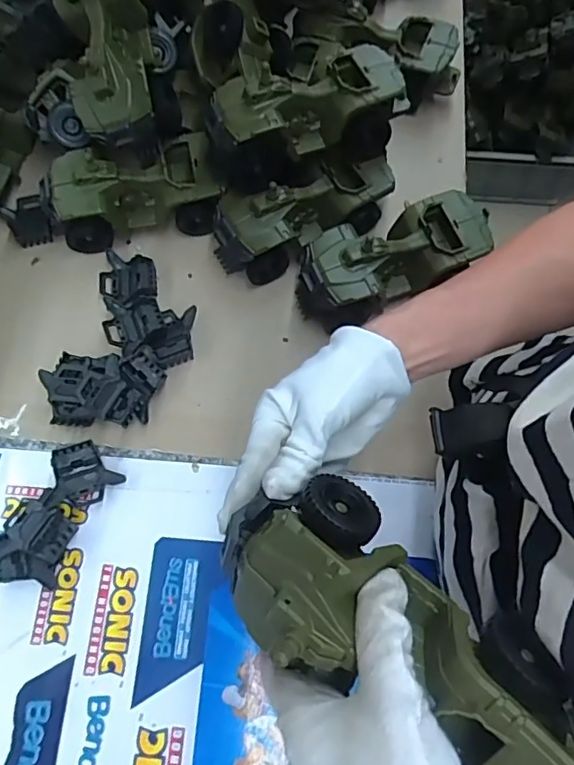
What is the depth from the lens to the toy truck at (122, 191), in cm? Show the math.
Opposite edges: (44, 197), (211, 173)
True size across the line of sight: about 17.2 cm
Size in the image = sqrt((211 - 44)^2 + (197 - 173)^2) = 169 px
Focal length: about 550 px
Distance from the camera = focal length * true size / size in the image = 550 * 17.2 / 169 = 56.0 cm
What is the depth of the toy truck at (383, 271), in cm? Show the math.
Opposite edges: (298, 307), (484, 209)
True size across the line of sight: about 20.9 cm
Size in the image = sqrt((484 - 298)^2 + (307 - 209)^2) = 210 px
Distance from the camera = focal length * true size / size in the image = 550 * 20.9 / 210 = 54.7 cm
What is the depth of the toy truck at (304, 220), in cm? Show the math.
Opposite edges: (215, 250), (395, 184)
True size across the line of sight: about 19.5 cm
Size in the image = sqrt((395 - 215)^2 + (250 - 184)^2) = 192 px
Distance from the camera = focal length * true size / size in the image = 550 * 19.5 / 192 = 55.9 cm
